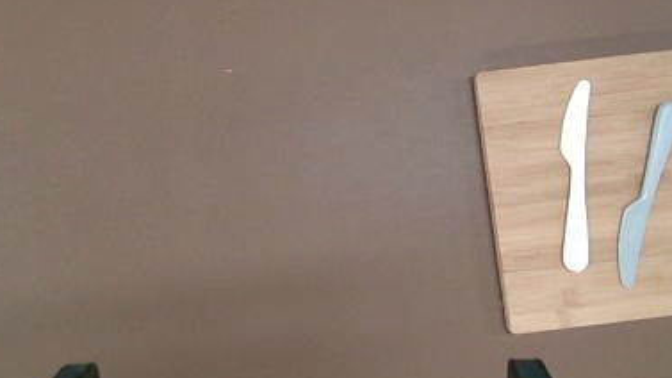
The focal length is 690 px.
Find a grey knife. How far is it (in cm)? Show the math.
Position in the image: (669, 115)
Opposite edges: (620, 278), (671, 101)
Span in pixels = √((671 − 620)² + (278 − 101)²) = 184 px
Physical span ≈ 16.6 cm
Depth = focal length × physical span ÷ span in pixels = 690 × 16.6 ÷ 184 = 62.3 cm
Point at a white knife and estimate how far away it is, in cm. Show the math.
Position in the image: (573, 132)
Opposite edges: (573, 271), (575, 88)
Span in pixels = √((575 − 573)² + (271 − 88)²) = 183 px
Physical span ≈ 16.6 cm
Depth = focal length × physical span ÷ span in pixels = 690 × 16.6 ÷ 183 = 62.6 cm
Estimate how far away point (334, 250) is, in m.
0.635
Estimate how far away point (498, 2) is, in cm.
65.9
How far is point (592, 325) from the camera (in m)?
0.613
